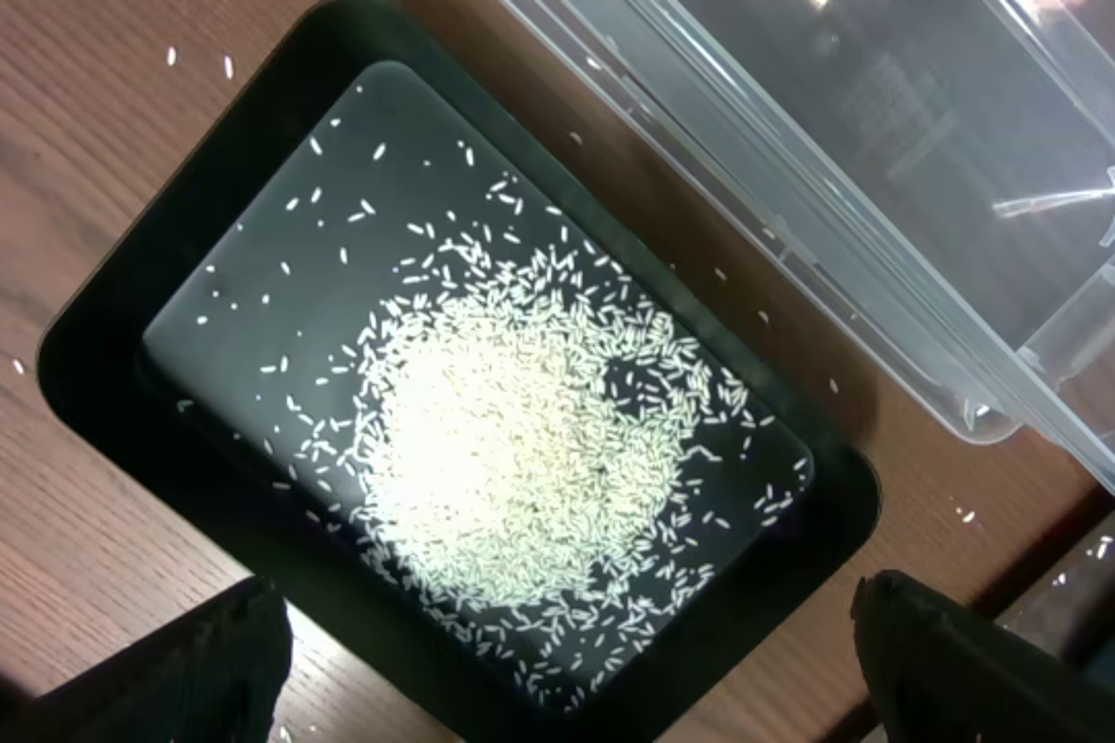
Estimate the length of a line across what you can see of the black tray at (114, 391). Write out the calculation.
True span ≈ 27.8 cm
Edge pixels: (178, 174), (757, 643)
Span in the image = sqrt((757 - 178)^2 + (643 - 174)^2) = 745 px
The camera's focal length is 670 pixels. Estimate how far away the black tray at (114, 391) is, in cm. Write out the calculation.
Distance = focal length * true span / span in the image = 670 * 27.8 / 745 = 25.0 cm
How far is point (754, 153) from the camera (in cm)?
25.9
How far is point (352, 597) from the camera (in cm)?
27.9
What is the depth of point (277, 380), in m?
0.272
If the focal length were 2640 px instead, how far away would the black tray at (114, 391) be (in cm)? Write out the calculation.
Distance = focal length * true span / span in the image = 2640 * 27.8 / 745 = 98.5 cm
